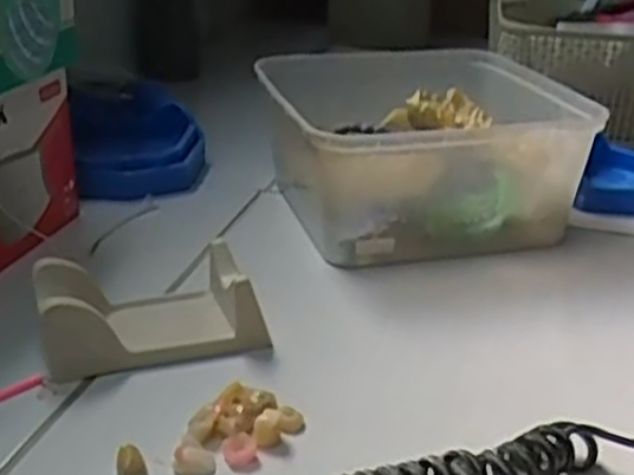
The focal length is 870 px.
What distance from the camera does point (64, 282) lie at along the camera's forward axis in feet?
1.206

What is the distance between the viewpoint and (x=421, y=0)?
86.2cm

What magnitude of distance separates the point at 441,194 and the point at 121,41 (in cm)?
41.2

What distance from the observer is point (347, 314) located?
44.1 cm

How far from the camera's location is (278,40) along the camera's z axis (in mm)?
888

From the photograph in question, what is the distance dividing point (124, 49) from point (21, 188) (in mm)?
348

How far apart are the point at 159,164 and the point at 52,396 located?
7.98 inches

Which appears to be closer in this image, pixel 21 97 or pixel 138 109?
pixel 21 97

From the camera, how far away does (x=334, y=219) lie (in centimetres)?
43.1

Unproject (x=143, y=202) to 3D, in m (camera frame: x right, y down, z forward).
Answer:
(-0.099, -0.020, 0.500)

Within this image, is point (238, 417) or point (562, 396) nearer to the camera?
point (238, 417)

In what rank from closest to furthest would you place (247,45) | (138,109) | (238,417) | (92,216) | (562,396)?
1. (238,417)
2. (562,396)
3. (92,216)
4. (138,109)
5. (247,45)

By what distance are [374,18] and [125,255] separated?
50.7 centimetres

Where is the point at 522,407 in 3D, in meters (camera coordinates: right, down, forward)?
(0.103, 0.085, 0.438)

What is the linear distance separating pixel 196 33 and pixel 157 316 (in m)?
0.422

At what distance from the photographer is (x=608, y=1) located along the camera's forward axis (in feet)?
2.207

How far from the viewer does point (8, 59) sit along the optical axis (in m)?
0.395

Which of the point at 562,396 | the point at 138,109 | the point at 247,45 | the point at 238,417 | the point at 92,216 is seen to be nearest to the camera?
the point at 238,417

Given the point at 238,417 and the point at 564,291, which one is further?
the point at 564,291

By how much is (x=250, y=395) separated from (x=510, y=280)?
0.173 metres

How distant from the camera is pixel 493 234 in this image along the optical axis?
0.448 meters

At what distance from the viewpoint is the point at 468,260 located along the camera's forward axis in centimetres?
44.6

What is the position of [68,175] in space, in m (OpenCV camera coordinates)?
(-0.134, -0.033, 0.471)
